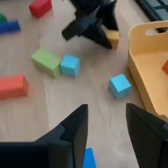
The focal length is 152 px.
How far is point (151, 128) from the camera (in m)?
0.069
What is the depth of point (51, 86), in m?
0.301
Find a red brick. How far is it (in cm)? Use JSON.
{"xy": [8, 87], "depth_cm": 26.3}
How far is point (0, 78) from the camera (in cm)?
27.2
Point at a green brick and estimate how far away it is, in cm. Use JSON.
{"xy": [46, 61], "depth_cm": 29.5}
